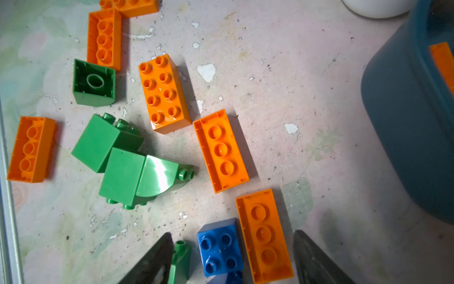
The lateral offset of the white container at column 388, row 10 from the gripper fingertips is 139 mm to the right.
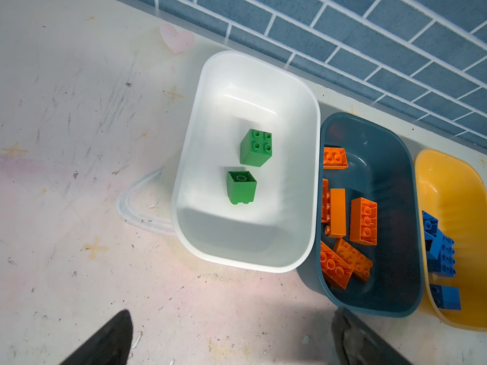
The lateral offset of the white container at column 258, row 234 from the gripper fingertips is 40 mm to the right.
